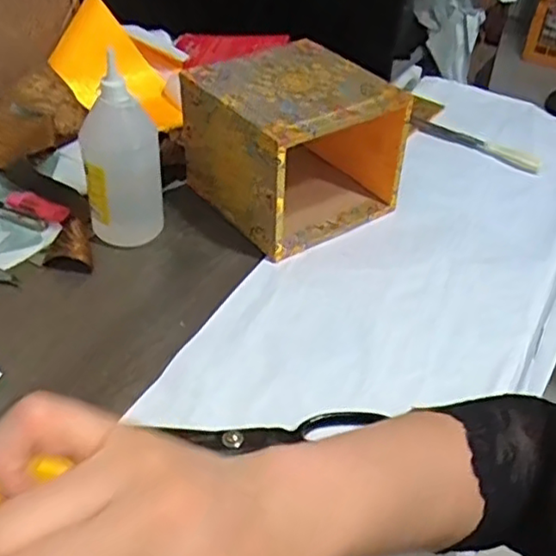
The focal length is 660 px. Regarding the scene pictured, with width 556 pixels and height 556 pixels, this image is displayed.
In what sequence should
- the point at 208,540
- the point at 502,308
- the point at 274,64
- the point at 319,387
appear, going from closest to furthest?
the point at 208,540
the point at 319,387
the point at 502,308
the point at 274,64

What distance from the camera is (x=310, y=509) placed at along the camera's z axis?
0.851 feet

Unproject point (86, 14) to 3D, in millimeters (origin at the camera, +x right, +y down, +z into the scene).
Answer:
(-258, -355, 897)

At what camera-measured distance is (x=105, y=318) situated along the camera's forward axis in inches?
25.29

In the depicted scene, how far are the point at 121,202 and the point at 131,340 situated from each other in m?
0.15

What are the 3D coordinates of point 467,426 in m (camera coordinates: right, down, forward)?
(0.102, 0.080, 0.358)

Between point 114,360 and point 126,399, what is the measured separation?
2.01 inches

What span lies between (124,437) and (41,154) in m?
0.67

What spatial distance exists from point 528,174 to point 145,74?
53.1cm

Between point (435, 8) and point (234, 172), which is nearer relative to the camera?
point (234, 172)

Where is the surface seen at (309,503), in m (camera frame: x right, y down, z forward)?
(0.012, 0.089, 0.261)

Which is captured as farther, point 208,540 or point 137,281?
point 137,281

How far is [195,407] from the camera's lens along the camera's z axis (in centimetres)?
54.3

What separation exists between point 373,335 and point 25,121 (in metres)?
0.52

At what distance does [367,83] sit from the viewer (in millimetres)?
698

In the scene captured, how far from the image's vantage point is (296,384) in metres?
0.57

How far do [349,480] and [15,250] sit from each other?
0.53 meters

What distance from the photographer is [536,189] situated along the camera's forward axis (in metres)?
0.83

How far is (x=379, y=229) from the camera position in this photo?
2.402ft

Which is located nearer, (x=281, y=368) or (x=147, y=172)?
(x=281, y=368)

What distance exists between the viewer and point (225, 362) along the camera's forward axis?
0.58m

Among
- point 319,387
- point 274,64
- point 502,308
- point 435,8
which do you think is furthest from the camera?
point 435,8

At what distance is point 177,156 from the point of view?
0.83m
